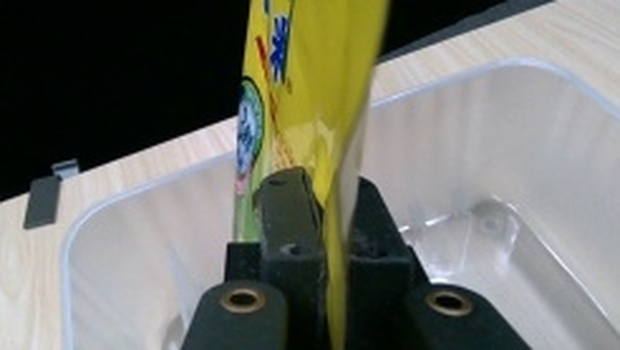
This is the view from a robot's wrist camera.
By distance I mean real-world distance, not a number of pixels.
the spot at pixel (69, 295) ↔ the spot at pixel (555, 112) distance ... 23.1 centimeters.
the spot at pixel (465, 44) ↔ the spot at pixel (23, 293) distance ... 35.6 centimeters.
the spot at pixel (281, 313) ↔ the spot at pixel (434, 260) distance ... 24.8 centimeters.
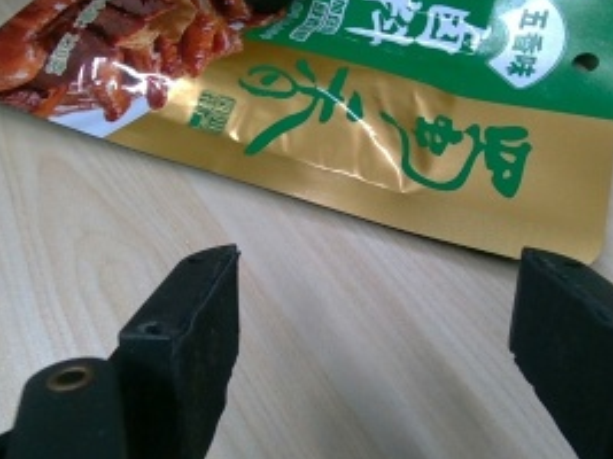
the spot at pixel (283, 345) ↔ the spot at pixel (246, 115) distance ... 7.9 centimeters.
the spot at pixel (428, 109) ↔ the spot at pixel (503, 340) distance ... 8.0 centimeters.
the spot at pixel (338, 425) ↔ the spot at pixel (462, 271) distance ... 5.5 centimeters.
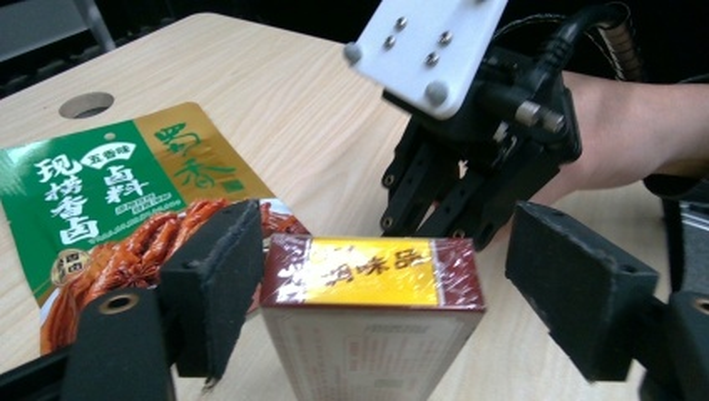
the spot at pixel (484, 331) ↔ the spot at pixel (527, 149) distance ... 11.8 centimeters.
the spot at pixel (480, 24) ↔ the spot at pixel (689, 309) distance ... 8.8 centimeters.
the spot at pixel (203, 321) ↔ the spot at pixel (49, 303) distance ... 21.9 centimeters.
